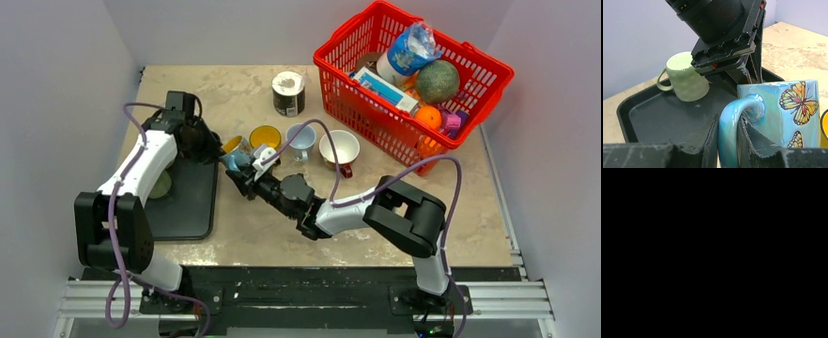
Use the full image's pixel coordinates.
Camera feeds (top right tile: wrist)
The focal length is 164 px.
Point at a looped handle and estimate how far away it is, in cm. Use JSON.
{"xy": [734, 115], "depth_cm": 11.9}
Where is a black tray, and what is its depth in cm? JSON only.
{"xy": [656, 115], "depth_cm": 37.2}
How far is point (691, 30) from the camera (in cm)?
49.8
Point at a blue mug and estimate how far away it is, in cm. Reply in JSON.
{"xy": [792, 113], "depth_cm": 14.2}
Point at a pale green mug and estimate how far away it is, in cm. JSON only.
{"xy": [686, 78], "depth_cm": 34.5}
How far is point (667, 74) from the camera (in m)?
0.355
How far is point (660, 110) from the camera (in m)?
0.382
